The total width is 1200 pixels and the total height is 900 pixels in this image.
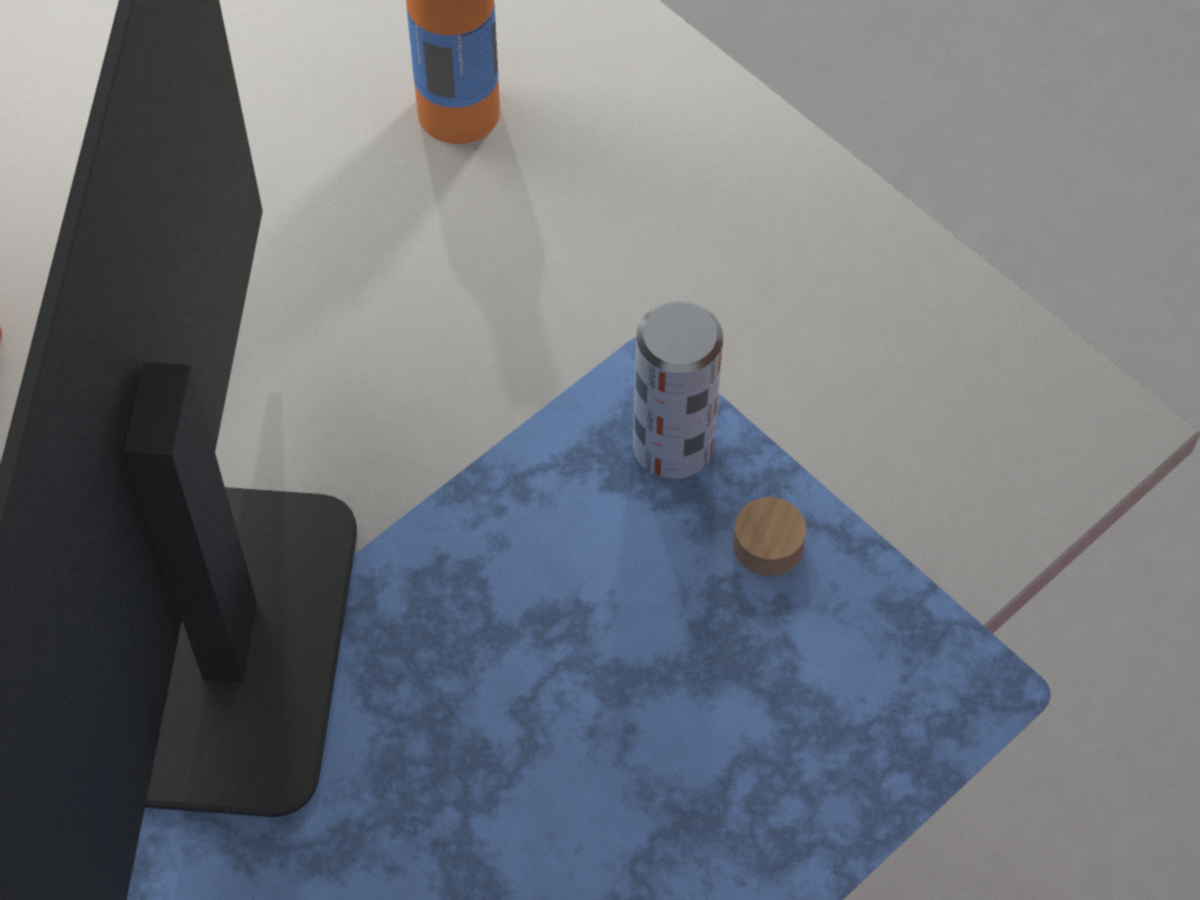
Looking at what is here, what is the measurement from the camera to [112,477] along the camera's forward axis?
1123mm

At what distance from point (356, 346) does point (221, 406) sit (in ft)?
0.51

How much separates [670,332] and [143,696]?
1.249 ft

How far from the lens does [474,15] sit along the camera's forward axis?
58.71 inches

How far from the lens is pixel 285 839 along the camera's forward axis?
1323mm

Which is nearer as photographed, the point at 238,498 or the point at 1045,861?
the point at 238,498

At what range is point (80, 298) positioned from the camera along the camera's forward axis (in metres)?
1.04

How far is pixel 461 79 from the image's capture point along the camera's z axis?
1.54 metres

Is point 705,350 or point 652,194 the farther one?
point 652,194

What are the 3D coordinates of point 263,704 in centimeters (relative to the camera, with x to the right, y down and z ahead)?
(-20.5, 15.5, 135.8)

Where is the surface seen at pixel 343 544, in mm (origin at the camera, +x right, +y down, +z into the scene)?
(-163, 60, 1415)

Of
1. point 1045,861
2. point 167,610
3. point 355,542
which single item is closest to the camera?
point 167,610

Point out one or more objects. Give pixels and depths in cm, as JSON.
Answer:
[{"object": "can", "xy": [676, 389], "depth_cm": 135.6}, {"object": "monitor", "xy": [152, 498], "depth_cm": 117.5}]

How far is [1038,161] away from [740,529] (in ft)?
4.25

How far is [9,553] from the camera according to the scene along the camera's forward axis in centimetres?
95.9

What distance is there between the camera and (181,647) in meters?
1.38

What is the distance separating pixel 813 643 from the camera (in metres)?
1.39

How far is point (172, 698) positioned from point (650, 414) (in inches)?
13.44
